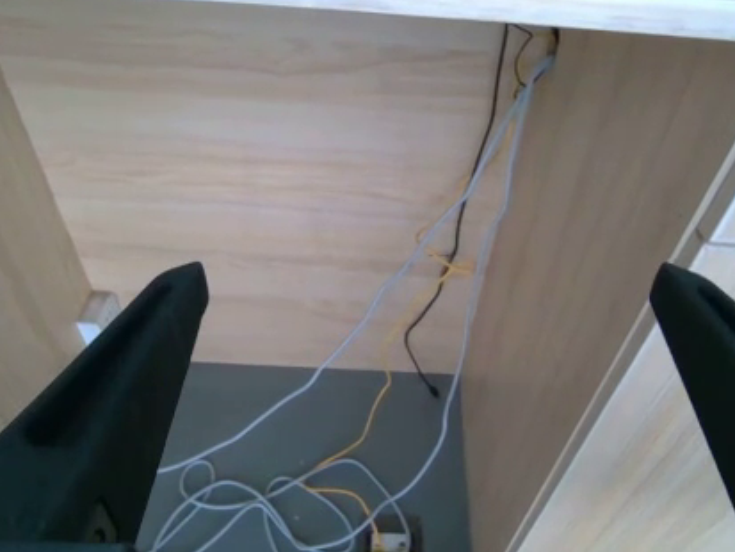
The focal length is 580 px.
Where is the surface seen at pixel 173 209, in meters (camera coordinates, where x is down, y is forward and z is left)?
(-0.115, 1.057, 0.337)

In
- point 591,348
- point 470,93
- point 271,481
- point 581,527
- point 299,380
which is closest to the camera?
point 591,348

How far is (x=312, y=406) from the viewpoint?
49.62 inches

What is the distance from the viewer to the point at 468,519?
1.108 meters

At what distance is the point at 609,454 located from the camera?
0.590m

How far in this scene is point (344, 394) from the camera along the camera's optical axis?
128.1cm

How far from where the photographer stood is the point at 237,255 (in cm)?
112.3

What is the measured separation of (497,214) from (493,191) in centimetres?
5.0

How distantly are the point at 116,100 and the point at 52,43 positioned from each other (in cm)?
10.6

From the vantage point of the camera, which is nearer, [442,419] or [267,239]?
[267,239]

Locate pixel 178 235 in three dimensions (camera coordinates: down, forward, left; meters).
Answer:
(-0.071, 1.099, 0.341)

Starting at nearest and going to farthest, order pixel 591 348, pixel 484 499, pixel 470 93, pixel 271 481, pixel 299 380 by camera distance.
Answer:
pixel 591 348, pixel 470 93, pixel 484 499, pixel 271 481, pixel 299 380

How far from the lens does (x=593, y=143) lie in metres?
0.620

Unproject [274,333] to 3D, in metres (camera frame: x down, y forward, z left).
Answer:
(0.125, 1.271, 0.195)

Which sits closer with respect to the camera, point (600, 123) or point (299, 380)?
point (600, 123)

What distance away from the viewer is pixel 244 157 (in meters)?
0.976

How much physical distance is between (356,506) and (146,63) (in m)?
0.837

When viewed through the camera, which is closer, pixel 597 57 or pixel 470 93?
pixel 597 57

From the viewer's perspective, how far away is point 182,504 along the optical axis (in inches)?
44.09

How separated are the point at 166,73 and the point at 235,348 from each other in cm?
61.9

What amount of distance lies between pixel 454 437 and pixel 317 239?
0.503 meters

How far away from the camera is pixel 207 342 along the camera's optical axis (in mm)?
1313

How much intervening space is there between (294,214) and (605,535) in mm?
691
